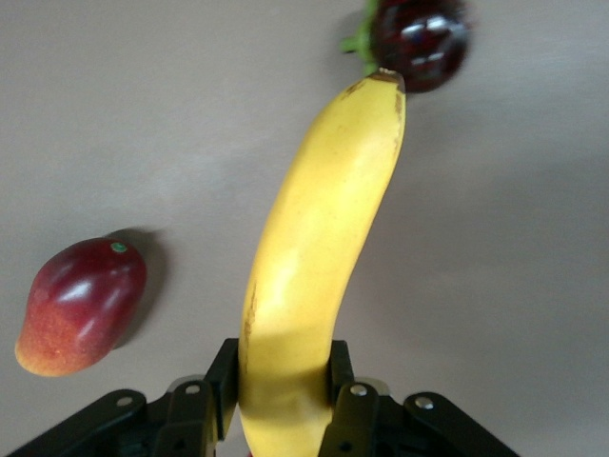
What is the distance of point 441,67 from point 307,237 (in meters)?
0.137

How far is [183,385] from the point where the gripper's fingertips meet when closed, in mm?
56

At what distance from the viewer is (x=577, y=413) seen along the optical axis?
0.943 feet

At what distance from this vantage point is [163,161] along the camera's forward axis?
26.4cm

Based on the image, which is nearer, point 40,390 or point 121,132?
point 121,132

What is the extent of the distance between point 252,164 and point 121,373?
20.9cm

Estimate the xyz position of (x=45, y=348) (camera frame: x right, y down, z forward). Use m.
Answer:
(-0.173, 0.077, 0.241)

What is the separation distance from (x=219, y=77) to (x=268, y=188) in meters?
0.081

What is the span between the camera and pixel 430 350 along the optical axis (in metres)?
0.284

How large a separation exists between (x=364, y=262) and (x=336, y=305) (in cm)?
13.5

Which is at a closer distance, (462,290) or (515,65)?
(515,65)

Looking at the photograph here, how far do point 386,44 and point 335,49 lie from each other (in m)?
0.053

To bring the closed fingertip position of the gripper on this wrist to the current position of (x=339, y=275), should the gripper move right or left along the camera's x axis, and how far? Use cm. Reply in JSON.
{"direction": "right", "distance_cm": 2.2}

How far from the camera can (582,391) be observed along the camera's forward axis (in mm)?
283

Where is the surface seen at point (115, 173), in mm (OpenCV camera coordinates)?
(-140, -43, 268)

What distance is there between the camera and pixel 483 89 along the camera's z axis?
9.46 inches

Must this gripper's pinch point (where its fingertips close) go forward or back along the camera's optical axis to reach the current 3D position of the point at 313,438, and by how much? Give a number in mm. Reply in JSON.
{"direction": "back", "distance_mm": 20}

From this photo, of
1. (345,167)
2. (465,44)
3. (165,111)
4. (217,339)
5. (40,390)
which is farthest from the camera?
(40,390)

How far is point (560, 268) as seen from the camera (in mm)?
263

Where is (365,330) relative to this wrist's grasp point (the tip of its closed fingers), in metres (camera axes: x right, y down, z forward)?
(0.055, 0.013, 0.119)

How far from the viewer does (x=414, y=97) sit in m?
0.244

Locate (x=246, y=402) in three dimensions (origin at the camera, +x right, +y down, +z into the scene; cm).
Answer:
(-2.3, 6.4, 13.9)

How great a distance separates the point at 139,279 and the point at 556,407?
0.330 metres

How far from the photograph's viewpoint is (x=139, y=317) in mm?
293

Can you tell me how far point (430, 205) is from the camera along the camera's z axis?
259 millimetres

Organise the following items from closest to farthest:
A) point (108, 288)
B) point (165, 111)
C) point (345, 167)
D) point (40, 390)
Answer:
point (345, 167)
point (108, 288)
point (165, 111)
point (40, 390)

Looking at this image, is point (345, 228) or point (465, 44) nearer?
point (345, 228)
